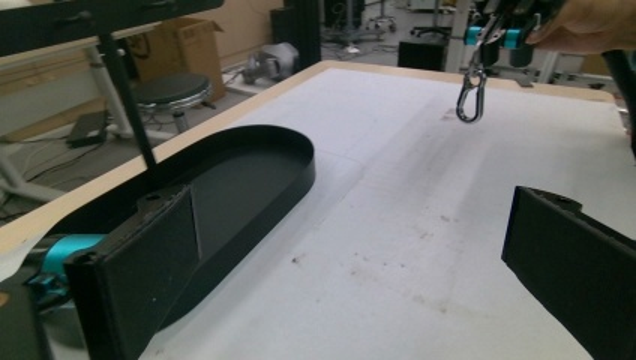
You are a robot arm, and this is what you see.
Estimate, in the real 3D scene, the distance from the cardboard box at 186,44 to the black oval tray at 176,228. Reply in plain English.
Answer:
That's roughly 213.0 centimeters.
